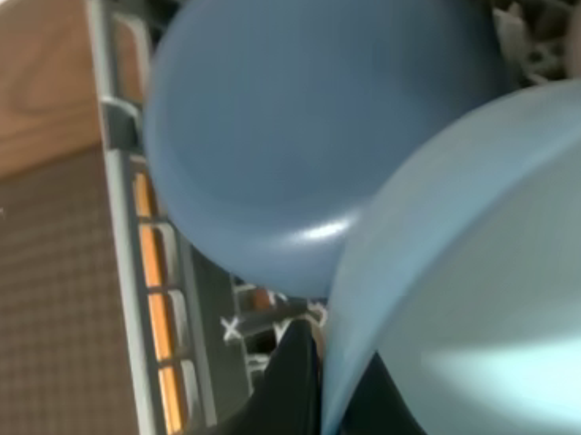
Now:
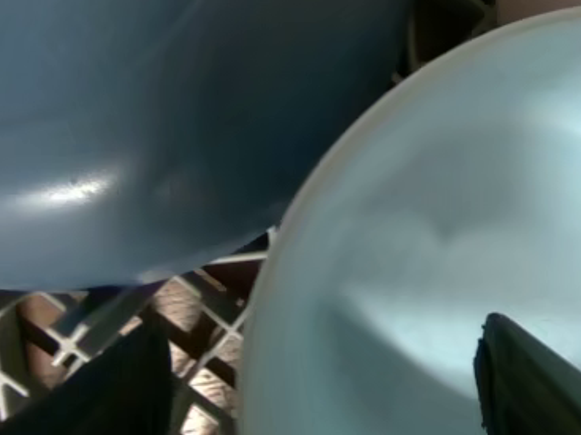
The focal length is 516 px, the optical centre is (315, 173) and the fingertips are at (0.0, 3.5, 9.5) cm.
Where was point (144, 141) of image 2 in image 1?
[342, 209]
